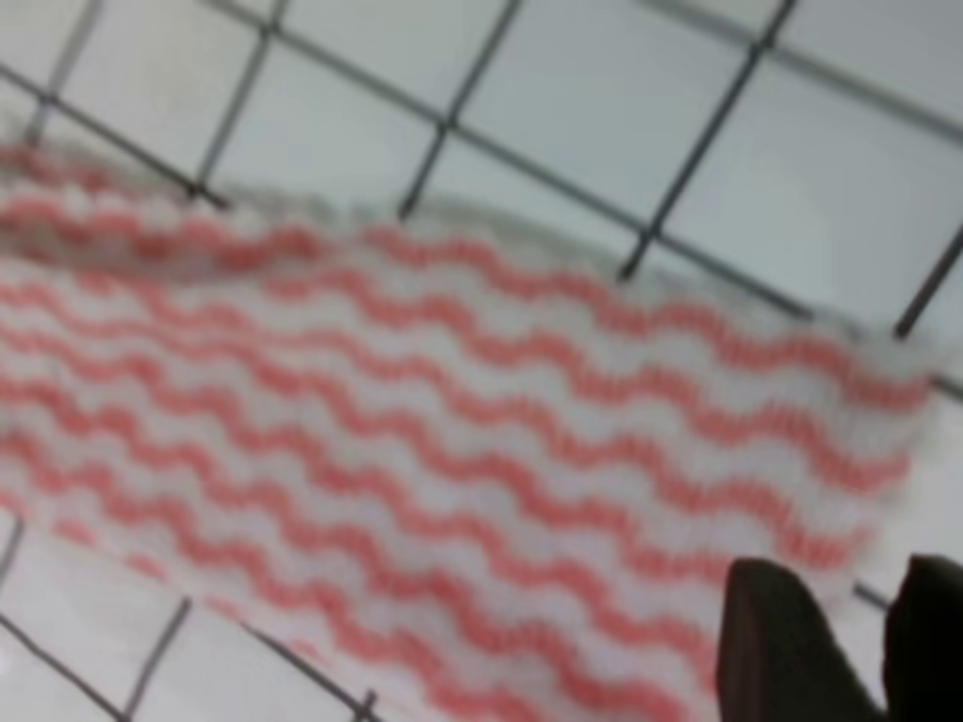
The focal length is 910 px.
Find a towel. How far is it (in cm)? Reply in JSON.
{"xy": [453, 436], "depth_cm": 19.3}
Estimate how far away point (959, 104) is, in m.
0.167
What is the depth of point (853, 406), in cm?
17.3
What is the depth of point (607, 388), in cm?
18.4
